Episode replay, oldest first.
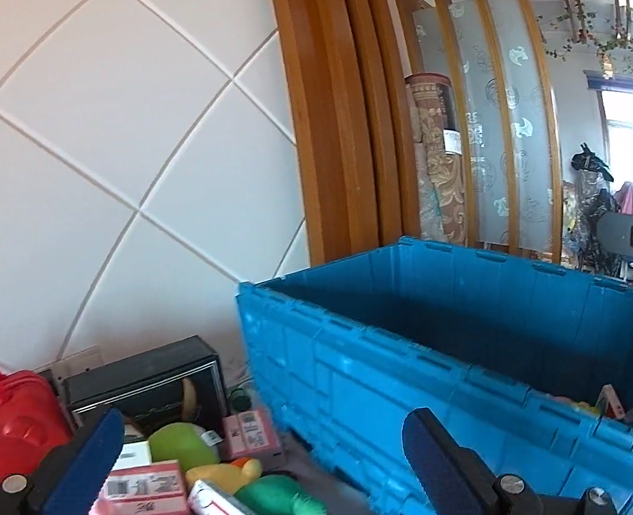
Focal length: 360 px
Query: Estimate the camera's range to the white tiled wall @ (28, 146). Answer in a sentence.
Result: From where the picture was taken, the white tiled wall @ (28, 146) is about 49.1cm away.
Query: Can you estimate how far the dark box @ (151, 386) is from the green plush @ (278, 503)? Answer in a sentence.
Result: The vector from the green plush @ (278, 503) to the dark box @ (151, 386) has a length of 28.0cm.
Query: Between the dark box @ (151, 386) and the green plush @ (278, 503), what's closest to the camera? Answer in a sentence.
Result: Between the dark box @ (151, 386) and the green plush @ (278, 503), the one closer to the camera is the green plush.
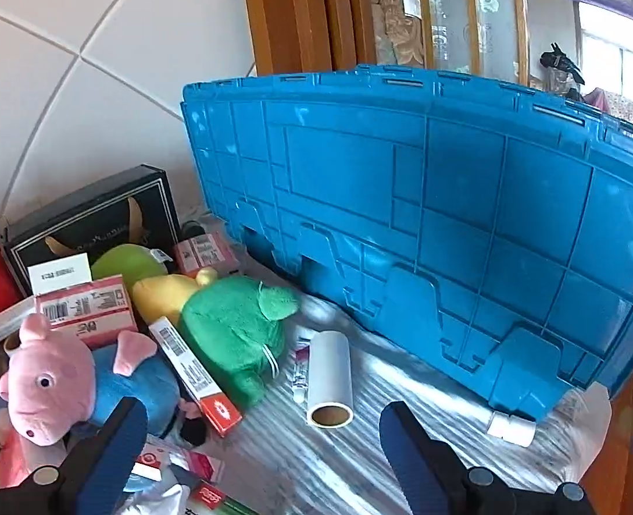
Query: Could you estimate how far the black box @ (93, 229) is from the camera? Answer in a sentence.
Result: Looking through the camera, the black box @ (93, 229) is about 44.8cm away.
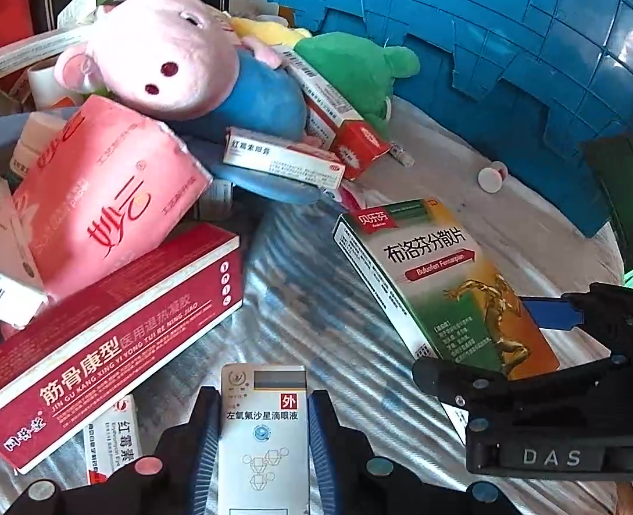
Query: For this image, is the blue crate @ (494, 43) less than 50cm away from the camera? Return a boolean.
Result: True
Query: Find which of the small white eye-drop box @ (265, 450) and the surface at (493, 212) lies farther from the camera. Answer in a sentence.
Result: In terms of distance to the camera, between the small white eye-drop box @ (265, 450) and the surface at (493, 212) the larger belongs to the surface at (493, 212).
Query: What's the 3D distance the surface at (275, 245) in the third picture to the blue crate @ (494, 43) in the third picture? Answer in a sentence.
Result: Between the surface at (275, 245) in the third picture and the blue crate @ (494, 43) in the third picture, the distance is 31.5cm.
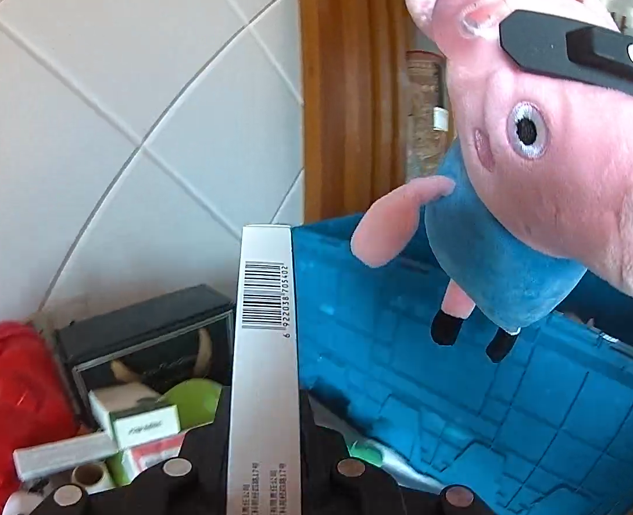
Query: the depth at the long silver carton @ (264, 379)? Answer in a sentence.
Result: By my estimate, the long silver carton @ (264, 379) is 8.8cm from the camera.
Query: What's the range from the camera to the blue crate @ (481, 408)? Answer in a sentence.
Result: The estimated depth of the blue crate @ (481, 408) from the camera is 30.7cm.
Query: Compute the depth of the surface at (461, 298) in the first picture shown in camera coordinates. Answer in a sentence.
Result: The surface at (461, 298) in the first picture shown is at a depth of 63.9cm.
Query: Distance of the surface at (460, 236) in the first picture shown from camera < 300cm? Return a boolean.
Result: True
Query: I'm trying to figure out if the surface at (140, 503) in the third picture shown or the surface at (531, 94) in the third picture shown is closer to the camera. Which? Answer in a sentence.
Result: For the surface at (140, 503) in the third picture shown versus the surface at (531, 94) in the third picture shown, closer to the camera is the surface at (140, 503) in the third picture shown.
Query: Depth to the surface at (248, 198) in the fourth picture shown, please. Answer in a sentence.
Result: In camera coordinates, the surface at (248, 198) in the fourth picture shown has a depth of 85.3cm.
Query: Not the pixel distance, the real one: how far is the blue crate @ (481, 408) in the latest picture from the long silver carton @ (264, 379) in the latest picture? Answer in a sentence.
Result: The vector from the blue crate @ (481, 408) in the latest picture to the long silver carton @ (264, 379) in the latest picture has a length of 30.6cm.
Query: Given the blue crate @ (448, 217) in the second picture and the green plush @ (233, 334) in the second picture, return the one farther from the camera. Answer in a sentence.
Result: In terms of distance to the camera, between the blue crate @ (448, 217) in the second picture and the green plush @ (233, 334) in the second picture the larger belongs to the green plush.
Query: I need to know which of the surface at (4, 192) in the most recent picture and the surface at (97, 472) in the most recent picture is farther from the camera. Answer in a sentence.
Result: Between the surface at (4, 192) in the most recent picture and the surface at (97, 472) in the most recent picture, the greater distance from the camera belongs to the surface at (4, 192) in the most recent picture.
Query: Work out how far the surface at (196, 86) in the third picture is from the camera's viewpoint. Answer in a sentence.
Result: The range from the camera to the surface at (196, 86) in the third picture is 14.4cm.
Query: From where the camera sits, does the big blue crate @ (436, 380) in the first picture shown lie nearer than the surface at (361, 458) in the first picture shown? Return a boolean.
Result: True
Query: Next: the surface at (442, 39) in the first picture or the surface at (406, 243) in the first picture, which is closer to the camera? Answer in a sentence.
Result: Weighing the surface at (442, 39) in the first picture against the surface at (406, 243) in the first picture for camera distance, the nearer is the surface at (406, 243) in the first picture.
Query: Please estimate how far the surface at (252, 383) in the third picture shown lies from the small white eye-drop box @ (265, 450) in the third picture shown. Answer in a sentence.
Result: As the crow flies, the surface at (252, 383) in the third picture shown to the small white eye-drop box @ (265, 450) in the third picture shown is 2.3cm.
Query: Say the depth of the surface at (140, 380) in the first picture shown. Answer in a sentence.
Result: The z-distance from the camera to the surface at (140, 380) in the first picture shown is 48.8cm.
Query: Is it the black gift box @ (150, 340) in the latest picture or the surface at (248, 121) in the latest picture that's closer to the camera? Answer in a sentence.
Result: Comparing the black gift box @ (150, 340) in the latest picture with the surface at (248, 121) in the latest picture, the nearer to the camera is the black gift box @ (150, 340) in the latest picture.
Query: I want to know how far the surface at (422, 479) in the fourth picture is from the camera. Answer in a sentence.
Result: In camera coordinates, the surface at (422, 479) in the fourth picture has a depth of 41.0cm.
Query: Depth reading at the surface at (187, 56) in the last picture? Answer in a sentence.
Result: The surface at (187, 56) in the last picture appears at a camera distance of 62.5cm.
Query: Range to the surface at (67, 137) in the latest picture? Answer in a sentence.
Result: The surface at (67, 137) in the latest picture is at a depth of 47.0cm.
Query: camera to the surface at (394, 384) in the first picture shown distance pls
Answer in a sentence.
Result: In camera coordinates, the surface at (394, 384) in the first picture shown has a depth of 29.3cm.
